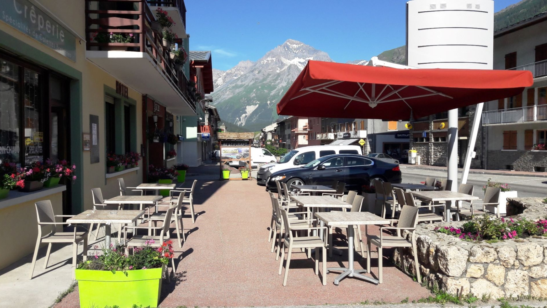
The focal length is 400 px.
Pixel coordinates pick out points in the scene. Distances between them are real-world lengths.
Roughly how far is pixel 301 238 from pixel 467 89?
4.04 metres

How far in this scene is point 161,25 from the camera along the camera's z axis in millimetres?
12297

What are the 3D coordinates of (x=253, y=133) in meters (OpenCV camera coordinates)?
(-1.06, -1.09, 20.94)

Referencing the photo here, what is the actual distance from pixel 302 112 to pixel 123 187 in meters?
4.31

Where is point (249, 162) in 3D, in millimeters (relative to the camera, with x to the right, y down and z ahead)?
(-1230, 428, 20250)

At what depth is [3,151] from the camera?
5.69 metres

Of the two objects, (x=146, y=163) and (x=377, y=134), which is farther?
(x=377, y=134)

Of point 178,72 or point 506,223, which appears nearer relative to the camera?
point 506,223

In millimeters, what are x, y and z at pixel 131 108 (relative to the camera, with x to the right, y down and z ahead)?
(-4472, -1412, 12461)

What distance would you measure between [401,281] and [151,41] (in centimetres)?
804

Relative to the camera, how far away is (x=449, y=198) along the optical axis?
22.5ft

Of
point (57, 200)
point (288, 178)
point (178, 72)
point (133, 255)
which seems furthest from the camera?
point (178, 72)

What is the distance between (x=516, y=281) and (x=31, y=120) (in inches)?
287

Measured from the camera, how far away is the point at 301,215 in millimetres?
7355

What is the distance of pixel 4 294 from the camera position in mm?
4305

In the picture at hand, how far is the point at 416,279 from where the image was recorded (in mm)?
4816

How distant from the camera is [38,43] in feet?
20.3

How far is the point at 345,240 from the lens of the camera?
22.8 feet

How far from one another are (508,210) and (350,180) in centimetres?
551

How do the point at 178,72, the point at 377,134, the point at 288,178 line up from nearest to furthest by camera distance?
the point at 288,178
the point at 178,72
the point at 377,134

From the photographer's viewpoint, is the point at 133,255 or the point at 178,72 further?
the point at 178,72

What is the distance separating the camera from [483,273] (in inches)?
168

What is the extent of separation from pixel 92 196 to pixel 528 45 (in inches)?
1197
